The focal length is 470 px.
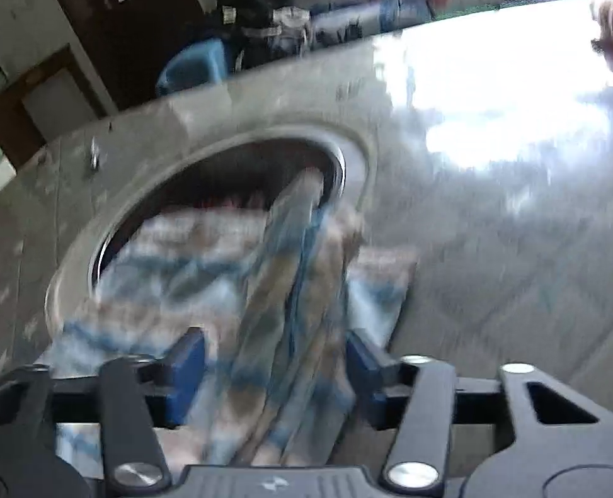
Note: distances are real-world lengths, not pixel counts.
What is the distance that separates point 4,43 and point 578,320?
3.486 m

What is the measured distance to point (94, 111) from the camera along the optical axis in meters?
2.752

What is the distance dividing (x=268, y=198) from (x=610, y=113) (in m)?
0.285

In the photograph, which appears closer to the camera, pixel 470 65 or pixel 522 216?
pixel 522 216

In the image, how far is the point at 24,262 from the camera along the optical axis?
455 mm

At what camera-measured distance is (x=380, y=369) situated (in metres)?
0.096

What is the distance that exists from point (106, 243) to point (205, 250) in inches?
7.42

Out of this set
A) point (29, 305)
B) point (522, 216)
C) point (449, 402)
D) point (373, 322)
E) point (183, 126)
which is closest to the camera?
point (449, 402)

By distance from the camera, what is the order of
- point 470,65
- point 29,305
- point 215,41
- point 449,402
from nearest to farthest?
point 449,402 → point 29,305 → point 470,65 → point 215,41

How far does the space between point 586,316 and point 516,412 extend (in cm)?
15.0

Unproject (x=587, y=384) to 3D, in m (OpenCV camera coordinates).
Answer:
(0.119, 0.058, 0.166)

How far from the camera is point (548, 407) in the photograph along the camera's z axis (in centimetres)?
7.9

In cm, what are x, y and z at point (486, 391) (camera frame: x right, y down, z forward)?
(3.6, 2.9, 8.5)

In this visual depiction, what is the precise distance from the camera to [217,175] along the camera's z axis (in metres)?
0.441

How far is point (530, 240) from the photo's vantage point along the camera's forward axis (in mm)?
237

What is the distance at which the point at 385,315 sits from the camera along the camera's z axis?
0.229m

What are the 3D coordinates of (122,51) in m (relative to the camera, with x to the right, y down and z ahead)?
(-1.174, -1.265, 2.647)

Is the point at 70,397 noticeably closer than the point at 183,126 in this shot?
Yes

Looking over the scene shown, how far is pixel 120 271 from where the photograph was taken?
0.306 metres

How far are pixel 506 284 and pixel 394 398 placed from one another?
15.8cm

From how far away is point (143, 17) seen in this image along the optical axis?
2443 mm

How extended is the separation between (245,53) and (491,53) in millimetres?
1339

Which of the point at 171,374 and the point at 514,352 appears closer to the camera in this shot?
the point at 171,374
